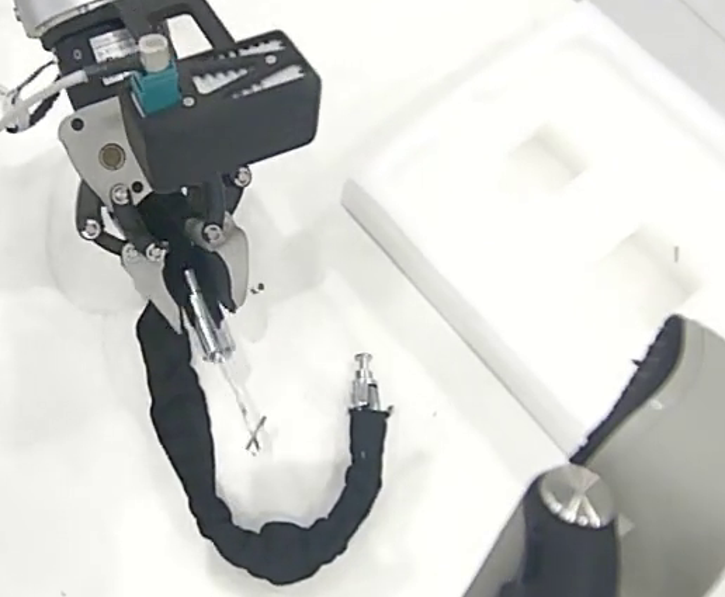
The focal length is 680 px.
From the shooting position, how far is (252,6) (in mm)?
500

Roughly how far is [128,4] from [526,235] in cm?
27.5

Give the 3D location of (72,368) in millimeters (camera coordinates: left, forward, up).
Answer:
(190, 413, -46)

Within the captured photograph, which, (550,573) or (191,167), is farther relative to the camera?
(191,167)

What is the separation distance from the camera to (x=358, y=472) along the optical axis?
400 millimetres

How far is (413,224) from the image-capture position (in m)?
0.420

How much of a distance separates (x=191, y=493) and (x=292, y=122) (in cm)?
23.9

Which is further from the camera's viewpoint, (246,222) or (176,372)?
(246,222)

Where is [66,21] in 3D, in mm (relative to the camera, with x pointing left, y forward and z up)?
(116, 246, 110)

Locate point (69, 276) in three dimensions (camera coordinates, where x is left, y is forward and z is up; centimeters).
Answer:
(20.0, 43.0, 1.6)

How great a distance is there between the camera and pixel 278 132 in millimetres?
249

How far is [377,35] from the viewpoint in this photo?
0.499 metres

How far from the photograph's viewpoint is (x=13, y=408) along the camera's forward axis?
1.320 feet

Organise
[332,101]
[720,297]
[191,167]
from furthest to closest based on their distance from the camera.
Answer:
[332,101], [720,297], [191,167]

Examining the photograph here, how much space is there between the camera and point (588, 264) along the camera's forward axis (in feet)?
1.424

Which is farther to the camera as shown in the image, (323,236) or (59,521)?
(323,236)

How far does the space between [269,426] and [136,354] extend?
0.321ft

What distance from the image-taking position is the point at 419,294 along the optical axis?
1.475 ft

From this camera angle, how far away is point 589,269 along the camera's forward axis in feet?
1.421

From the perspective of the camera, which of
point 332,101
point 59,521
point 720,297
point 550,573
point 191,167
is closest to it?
point 550,573

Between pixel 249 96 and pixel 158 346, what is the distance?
0.729 feet

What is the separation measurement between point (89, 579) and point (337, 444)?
17.2 centimetres

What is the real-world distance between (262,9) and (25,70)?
0.610 ft
